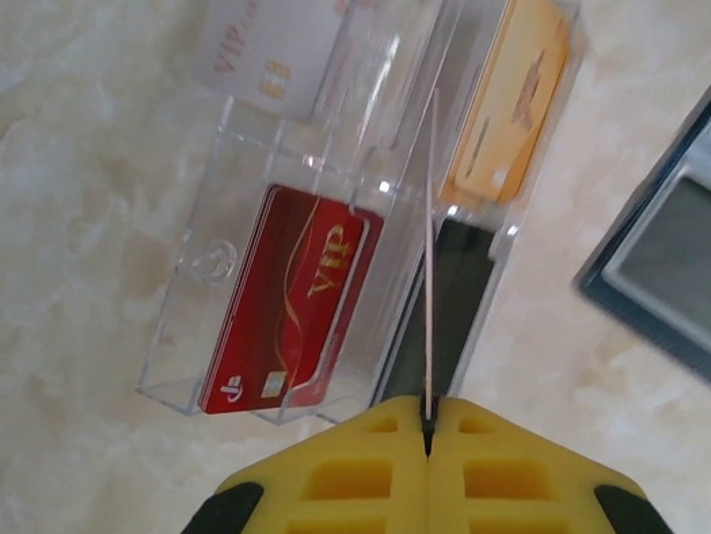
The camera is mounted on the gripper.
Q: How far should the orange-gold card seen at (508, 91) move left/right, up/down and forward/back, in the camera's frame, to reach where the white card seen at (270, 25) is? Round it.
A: Left 0.09 meters, up 0.01 meters, back 0.04 meters.
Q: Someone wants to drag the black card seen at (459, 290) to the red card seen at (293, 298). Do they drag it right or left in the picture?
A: Left.
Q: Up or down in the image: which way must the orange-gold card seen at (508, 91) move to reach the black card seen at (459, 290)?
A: Down.
